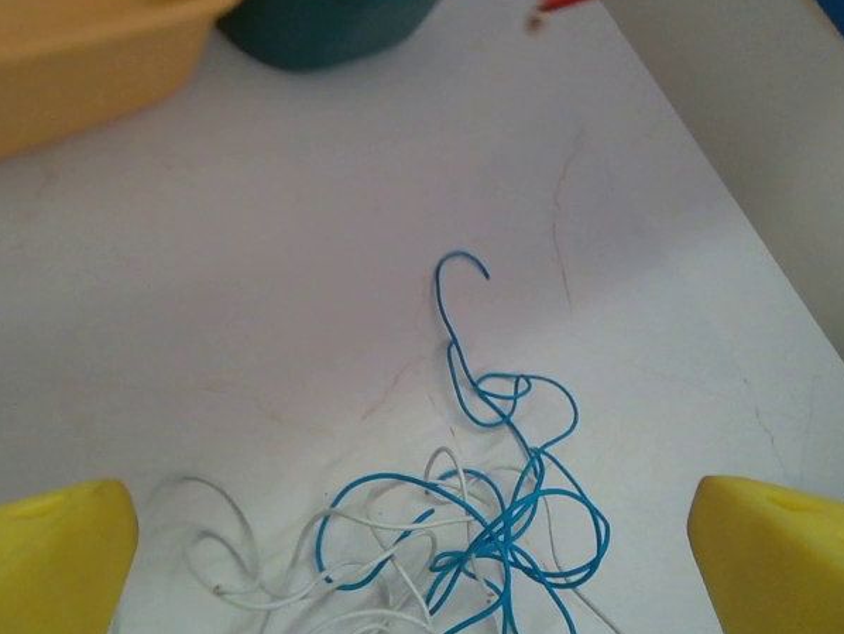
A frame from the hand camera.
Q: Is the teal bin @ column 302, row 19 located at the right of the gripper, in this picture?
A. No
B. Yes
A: A
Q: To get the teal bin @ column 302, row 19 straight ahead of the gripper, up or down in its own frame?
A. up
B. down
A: A
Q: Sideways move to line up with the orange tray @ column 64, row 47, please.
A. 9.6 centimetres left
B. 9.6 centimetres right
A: A
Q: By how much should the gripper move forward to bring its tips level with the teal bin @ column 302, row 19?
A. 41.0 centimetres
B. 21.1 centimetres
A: B
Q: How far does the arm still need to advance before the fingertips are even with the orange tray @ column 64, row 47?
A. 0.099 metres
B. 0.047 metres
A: A
